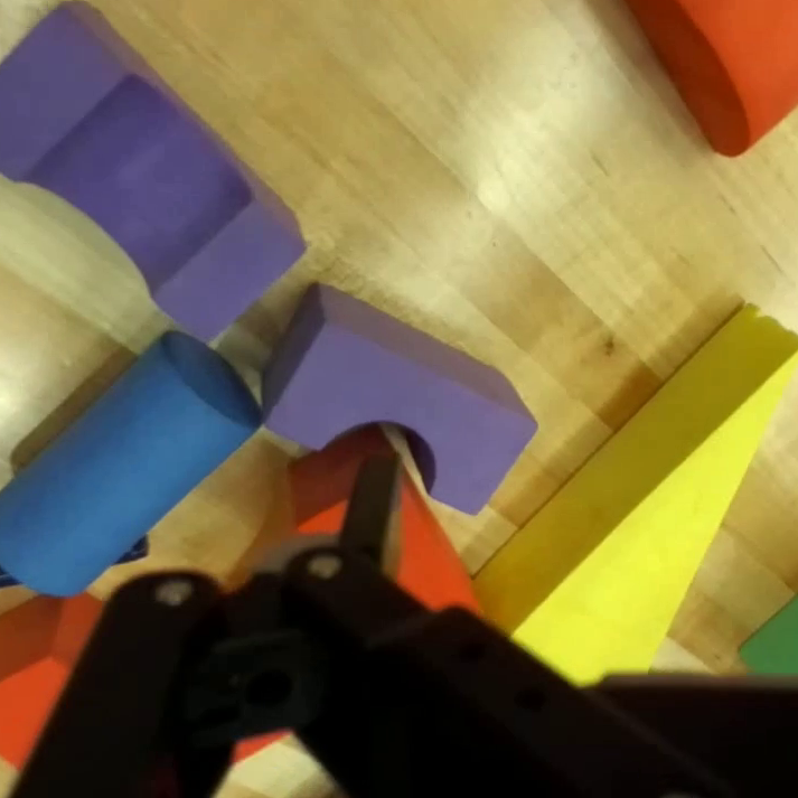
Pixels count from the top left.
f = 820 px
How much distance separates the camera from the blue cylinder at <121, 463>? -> ~22.4 centimetres
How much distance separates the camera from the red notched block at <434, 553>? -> ~26.1 centimetres
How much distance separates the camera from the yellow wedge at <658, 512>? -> ~27.3 centimetres
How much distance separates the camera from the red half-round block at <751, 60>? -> ~21.8 centimetres
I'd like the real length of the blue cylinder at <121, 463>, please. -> ~8.3 centimetres
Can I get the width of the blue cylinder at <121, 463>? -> ~3.5 centimetres
